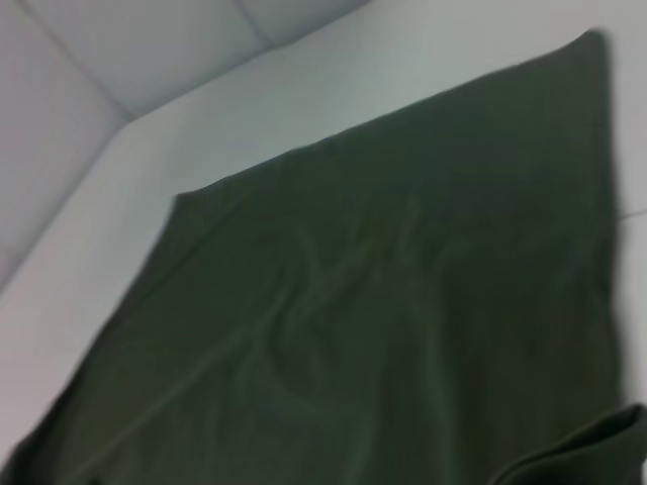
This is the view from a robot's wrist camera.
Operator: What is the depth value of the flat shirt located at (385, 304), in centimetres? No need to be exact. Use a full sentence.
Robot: Looking through the camera, the flat shirt located at (385, 304) is about 43 centimetres away.
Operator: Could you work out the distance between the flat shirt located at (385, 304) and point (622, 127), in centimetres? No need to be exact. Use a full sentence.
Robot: The 3D distance between the flat shirt located at (385, 304) and point (622, 127) comes to 20 centimetres.
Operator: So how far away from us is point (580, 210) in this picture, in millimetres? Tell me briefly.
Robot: The distance between the lens and point (580, 210) is 386 millimetres.
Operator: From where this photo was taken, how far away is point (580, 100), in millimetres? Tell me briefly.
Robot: The distance from the camera to point (580, 100) is 464 millimetres.
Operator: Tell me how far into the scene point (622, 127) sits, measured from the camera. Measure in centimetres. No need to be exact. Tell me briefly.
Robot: The distance between the lens and point (622, 127) is 42 centimetres.
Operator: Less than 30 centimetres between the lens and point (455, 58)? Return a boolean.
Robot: False
